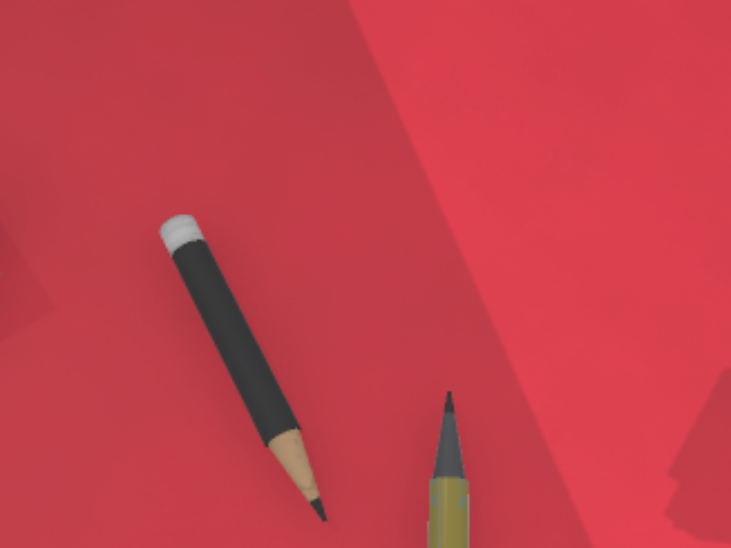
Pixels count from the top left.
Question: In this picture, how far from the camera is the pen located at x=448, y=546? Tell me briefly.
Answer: The distance from the camera to the pen located at x=448, y=546 is 238 mm.

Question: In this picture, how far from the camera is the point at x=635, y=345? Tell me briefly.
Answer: The distance from the camera to the point at x=635, y=345 is 273 mm.

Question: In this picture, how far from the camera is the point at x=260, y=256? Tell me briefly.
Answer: The distance from the camera to the point at x=260, y=256 is 278 mm.

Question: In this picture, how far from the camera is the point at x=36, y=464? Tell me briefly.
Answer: The distance from the camera to the point at x=36, y=464 is 250 mm.

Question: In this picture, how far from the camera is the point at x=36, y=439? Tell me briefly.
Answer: The distance from the camera to the point at x=36, y=439 is 253 mm.

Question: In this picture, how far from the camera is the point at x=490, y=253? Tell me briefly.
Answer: The distance from the camera to the point at x=490, y=253 is 282 mm.

